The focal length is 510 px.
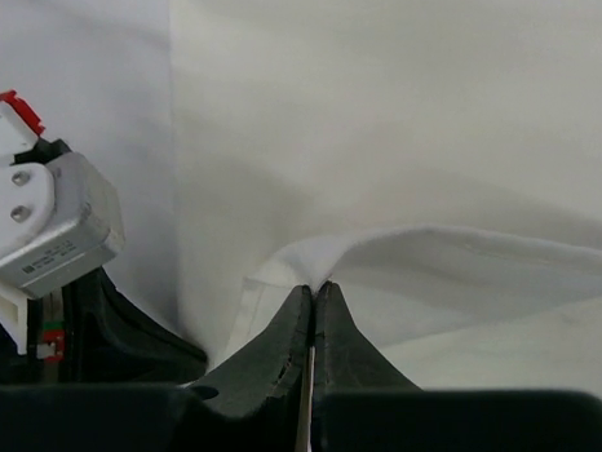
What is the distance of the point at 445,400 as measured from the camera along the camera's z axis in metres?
0.03

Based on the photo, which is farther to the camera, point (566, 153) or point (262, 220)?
point (262, 220)

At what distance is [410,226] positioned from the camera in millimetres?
225

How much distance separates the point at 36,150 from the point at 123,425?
20.6 cm

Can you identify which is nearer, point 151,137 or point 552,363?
point 552,363

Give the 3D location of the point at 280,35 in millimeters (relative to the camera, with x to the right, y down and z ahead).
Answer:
(-9, -89, 240)

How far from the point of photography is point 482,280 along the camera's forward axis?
0.21 m

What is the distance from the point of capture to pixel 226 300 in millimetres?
301

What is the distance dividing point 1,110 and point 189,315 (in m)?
0.16

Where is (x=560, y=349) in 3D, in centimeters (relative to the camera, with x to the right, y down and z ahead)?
(10.9, 5.2, 20.7)

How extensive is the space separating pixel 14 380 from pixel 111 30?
0.19 meters

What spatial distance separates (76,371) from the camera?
0.792 feet

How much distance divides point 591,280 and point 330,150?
126 millimetres

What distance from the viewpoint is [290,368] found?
0.280 ft

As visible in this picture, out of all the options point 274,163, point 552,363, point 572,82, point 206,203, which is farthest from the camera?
point 206,203

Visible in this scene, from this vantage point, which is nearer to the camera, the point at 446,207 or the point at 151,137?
the point at 446,207

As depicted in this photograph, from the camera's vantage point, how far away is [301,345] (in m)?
0.10

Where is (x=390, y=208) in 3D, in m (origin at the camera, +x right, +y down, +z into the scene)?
(0.041, -0.008, 0.233)

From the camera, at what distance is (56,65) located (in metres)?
0.33

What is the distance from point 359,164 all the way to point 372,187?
0.01 metres

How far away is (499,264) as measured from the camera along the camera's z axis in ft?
0.68

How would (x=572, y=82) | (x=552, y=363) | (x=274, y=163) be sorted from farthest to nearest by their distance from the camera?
1. (x=274, y=163)
2. (x=552, y=363)
3. (x=572, y=82)

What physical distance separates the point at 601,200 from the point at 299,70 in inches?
5.57
